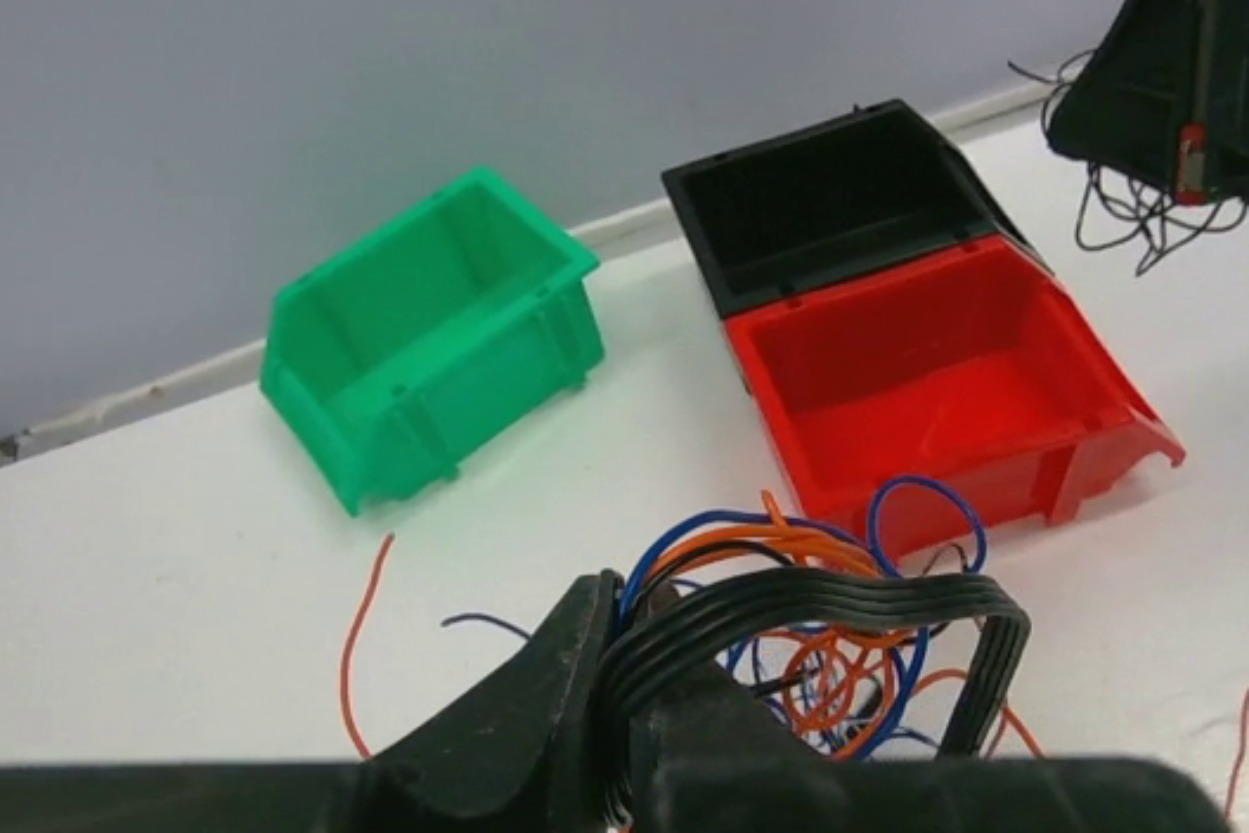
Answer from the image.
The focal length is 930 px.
Looking through the camera, the green bin is about 460 mm away.
Measured across, the green bin comes to 184 mm.
